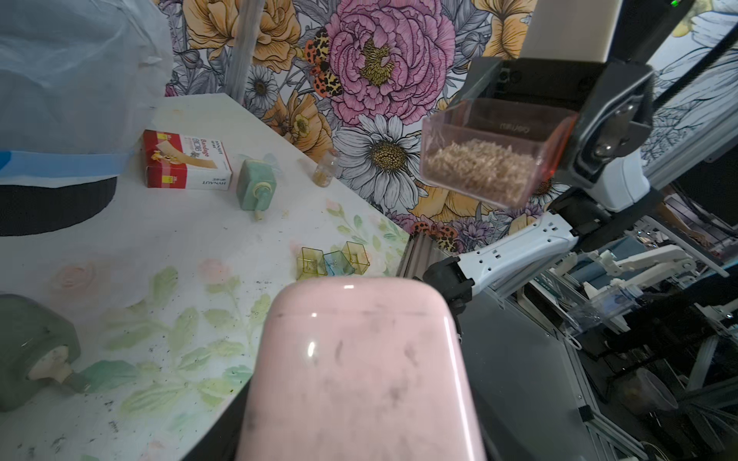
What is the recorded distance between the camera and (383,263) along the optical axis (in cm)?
62.6

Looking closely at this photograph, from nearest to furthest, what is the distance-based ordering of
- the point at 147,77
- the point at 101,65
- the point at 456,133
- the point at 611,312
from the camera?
the point at 456,133
the point at 101,65
the point at 147,77
the point at 611,312

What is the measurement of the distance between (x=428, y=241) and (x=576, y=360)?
0.55 m

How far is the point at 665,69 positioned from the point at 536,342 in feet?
2.10

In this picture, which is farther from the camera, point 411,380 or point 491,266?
point 491,266

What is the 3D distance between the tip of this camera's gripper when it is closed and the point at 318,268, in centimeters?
43.0

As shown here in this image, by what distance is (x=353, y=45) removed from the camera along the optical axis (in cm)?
67.3

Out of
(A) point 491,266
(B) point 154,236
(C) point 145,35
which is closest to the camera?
(C) point 145,35

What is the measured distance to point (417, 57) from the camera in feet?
2.07

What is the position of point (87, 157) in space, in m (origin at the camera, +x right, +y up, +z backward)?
(-0.329, 0.073, -0.310)

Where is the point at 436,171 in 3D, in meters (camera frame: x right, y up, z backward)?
(0.036, 0.023, -0.124)

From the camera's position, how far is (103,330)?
301 millimetres

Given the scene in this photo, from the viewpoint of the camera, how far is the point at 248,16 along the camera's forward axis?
71.1 cm

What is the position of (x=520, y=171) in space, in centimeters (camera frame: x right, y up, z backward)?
(6.4, 1.9, -10.4)

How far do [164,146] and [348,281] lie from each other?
1.838 feet

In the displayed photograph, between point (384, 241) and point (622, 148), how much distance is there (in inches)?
21.08

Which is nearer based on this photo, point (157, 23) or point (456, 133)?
point (456, 133)

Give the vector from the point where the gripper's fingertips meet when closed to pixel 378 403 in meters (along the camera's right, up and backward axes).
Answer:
(0.003, 0.016, 0.043)

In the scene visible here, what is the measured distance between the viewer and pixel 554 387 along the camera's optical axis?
24.97 inches

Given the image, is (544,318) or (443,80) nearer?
(443,80)

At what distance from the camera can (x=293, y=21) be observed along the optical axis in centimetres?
70.0

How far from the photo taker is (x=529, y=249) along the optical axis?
1.488 feet

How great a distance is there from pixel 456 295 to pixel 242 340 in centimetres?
35.0

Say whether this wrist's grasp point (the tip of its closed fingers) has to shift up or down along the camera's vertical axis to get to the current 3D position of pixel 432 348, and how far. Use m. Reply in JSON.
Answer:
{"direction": "up", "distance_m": 0.023}

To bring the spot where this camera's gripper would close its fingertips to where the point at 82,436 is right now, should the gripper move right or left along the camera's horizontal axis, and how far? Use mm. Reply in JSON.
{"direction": "left", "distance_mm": 262}

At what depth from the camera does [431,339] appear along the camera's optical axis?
0.204 feet

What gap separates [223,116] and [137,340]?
1.904 ft
